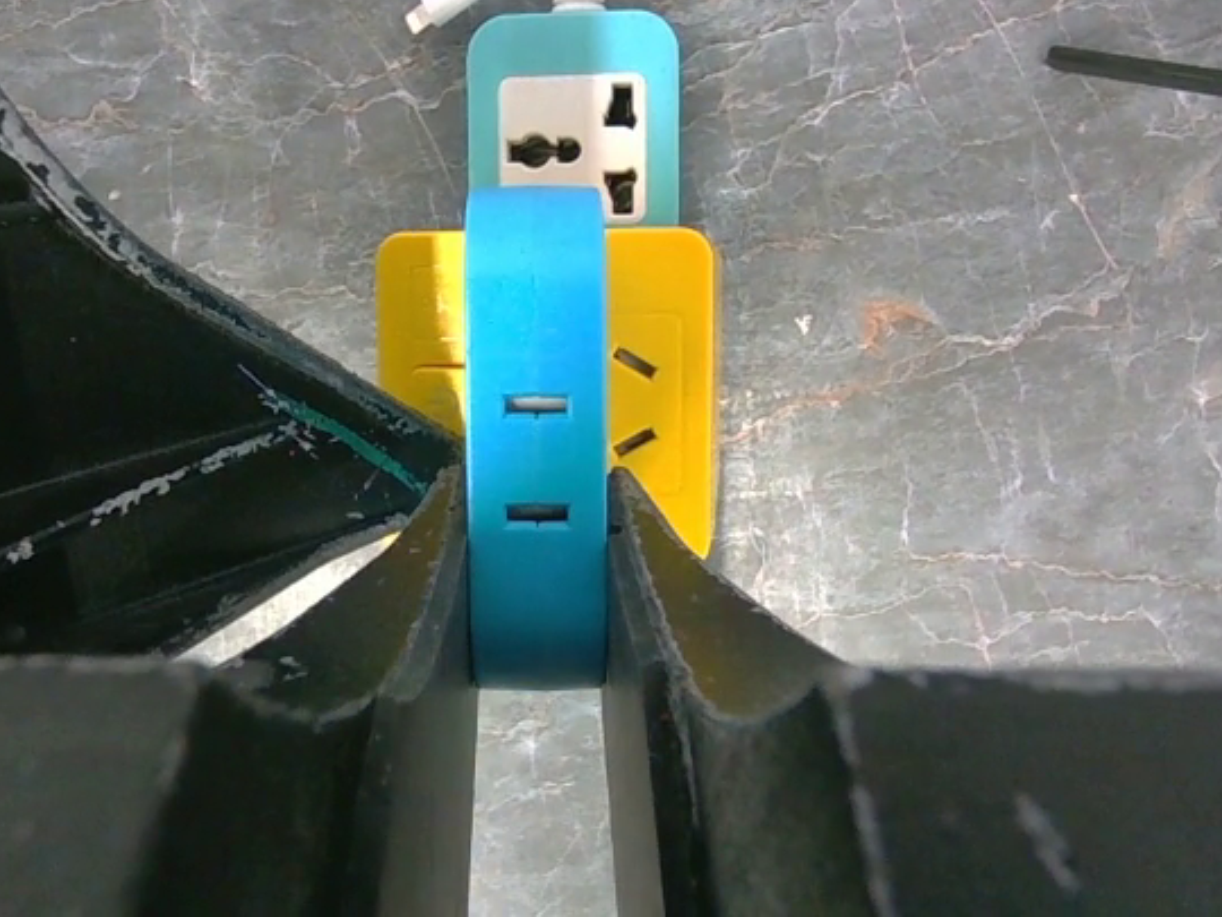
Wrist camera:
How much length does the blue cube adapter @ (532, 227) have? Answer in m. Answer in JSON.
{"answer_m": 0.060}
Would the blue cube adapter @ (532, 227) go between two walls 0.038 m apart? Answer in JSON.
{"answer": true}
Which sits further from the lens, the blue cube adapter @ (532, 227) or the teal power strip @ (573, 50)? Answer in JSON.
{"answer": "teal power strip"}
